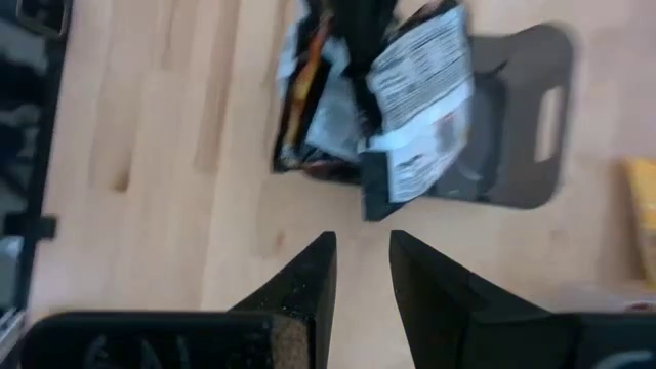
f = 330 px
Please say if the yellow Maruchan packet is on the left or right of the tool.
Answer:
right
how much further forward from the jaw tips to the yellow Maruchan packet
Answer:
18.4 cm
